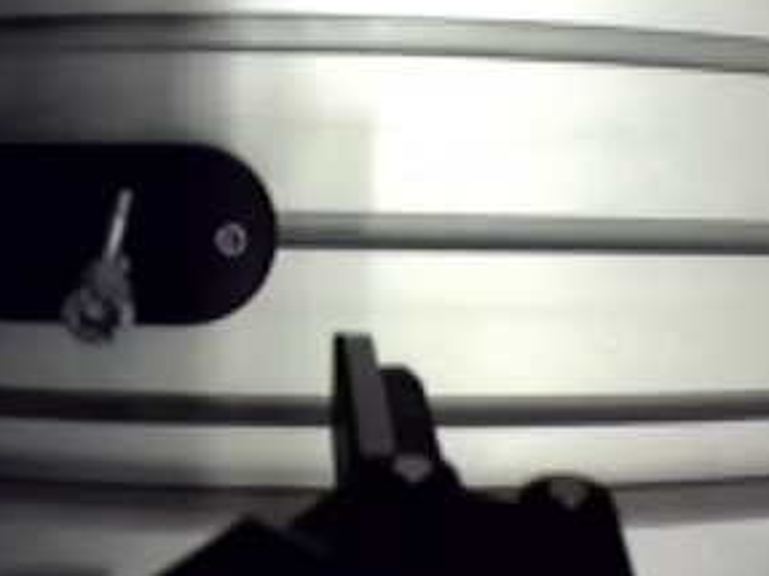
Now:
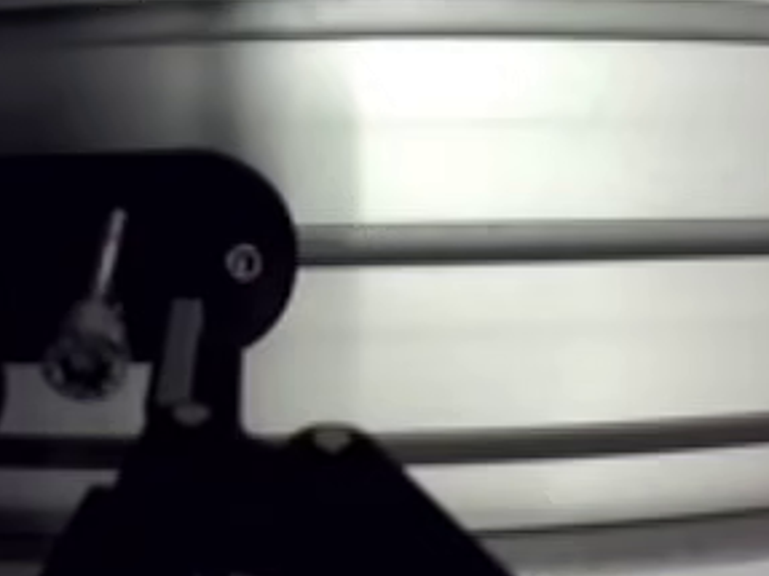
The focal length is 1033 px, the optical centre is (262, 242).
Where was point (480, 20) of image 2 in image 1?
[445, 40]
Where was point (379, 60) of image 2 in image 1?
[356, 72]
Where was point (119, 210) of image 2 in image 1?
[126, 191]
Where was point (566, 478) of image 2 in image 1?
[510, 445]
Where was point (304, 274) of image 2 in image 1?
[282, 252]
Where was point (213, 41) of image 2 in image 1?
[215, 51]
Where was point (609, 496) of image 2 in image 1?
[548, 464]
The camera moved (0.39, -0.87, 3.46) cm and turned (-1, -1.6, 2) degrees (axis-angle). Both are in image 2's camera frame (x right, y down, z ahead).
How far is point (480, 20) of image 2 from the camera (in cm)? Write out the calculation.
In image 1: (445, 40)
Lens distortion: too large to triangulate
Depth by eye ≈ 21.4 cm
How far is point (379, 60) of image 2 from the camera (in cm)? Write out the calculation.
In image 1: (356, 72)
Lens distortion: small
With the camera's turn undone = (356, 72) rotated by (1, 1.6, -2) degrees = (379, 49)
Shift in y = 49 - 60 = -11 px
Pixels from centre = 49 - 242 = -193 px
Depth = (focal length × move down - pixels from centre × move ahead) / shift = (1033 × (-0.87) - (-193) × 3.46) / (-11) = (-898.71 - (-667.78)) / (-11) = -230.93 / (-11) = 21.0 cm
